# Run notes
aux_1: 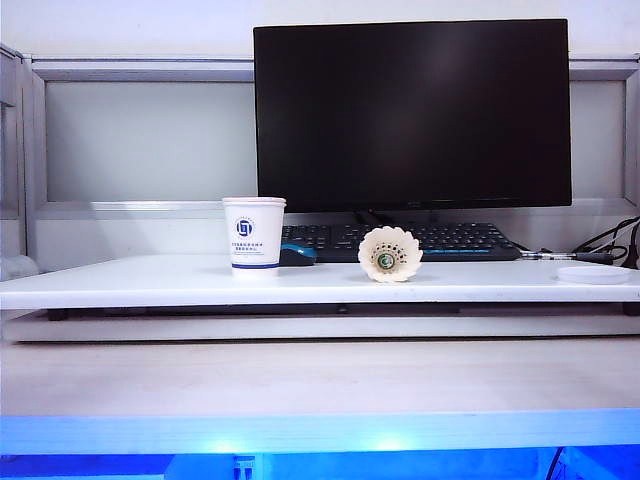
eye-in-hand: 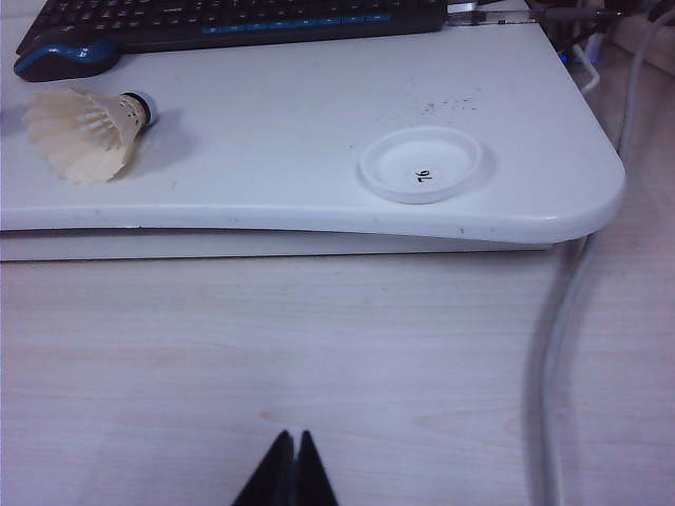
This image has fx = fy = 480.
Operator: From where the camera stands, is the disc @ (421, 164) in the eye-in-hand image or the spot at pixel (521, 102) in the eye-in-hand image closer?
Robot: the disc @ (421, 164) in the eye-in-hand image
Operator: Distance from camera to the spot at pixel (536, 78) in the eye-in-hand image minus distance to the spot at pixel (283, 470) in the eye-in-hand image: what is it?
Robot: about 264 mm
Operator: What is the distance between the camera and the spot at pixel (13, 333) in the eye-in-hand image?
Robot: about 290 mm
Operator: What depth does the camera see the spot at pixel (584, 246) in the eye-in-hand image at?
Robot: about 285 mm
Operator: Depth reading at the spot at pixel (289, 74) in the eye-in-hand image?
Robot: about 405 mm
